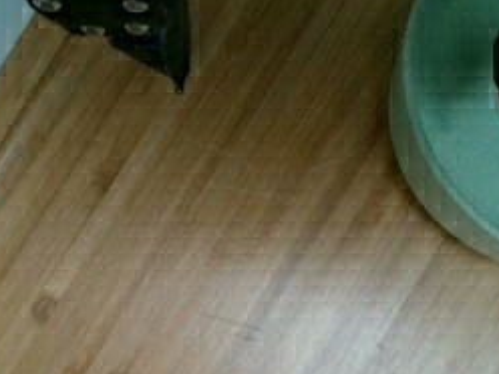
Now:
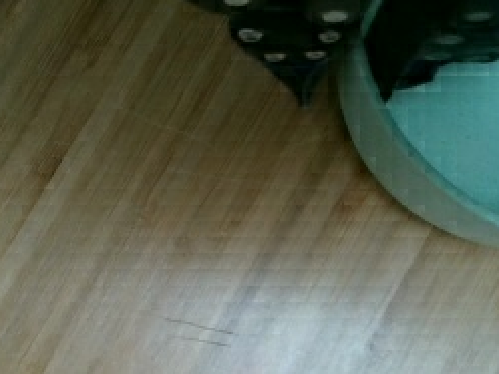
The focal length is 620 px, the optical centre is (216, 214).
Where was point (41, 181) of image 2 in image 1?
[99, 191]
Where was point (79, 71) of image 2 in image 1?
[135, 96]
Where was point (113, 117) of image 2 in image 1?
[163, 137]
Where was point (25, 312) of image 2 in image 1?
[82, 303]
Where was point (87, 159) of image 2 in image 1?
[139, 173]
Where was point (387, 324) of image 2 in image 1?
[396, 327]
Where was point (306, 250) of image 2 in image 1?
[327, 259]
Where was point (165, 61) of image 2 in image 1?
[210, 89]
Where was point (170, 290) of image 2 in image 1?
[206, 289]
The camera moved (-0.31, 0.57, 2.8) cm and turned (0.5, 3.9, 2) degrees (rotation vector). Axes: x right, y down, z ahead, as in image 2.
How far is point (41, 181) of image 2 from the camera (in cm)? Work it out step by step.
Same point in image 1: (99, 191)
Lens distortion: small
Without the rotation = (99, 191) rotated by (-0.5, -3.9, -2) degrees = (54, 201)
Shift in y = 201 - 181 = 20 px
Pixels from centre = 201 - 214 = -13 px
Depth = (focal length × move down - pixels from centre × move ahead) / shift = (620 × 0.57 - (-13) × 2.8) / 20 = (353.4 - (-36.4)) / 20 = 389.8 / 20 = 19.5 cm
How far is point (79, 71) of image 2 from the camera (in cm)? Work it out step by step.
Same point in image 1: (135, 96)
Lens distortion: small
Without the rotation = (135, 96) rotated by (-0.5, -3.9, -2) degrees = (88, 104)
Shift in y = 104 - 71 = 33 px
Pixels from centre = 104 - 214 = -110 px
Depth = (focal length × move down - pixels from centre × move ahead) / shift = (620 × 0.57 - (-110) × 2.8) / 33 = (353.4 - (-308)) / 33 = 661.4 / 33 = 20.0 cm
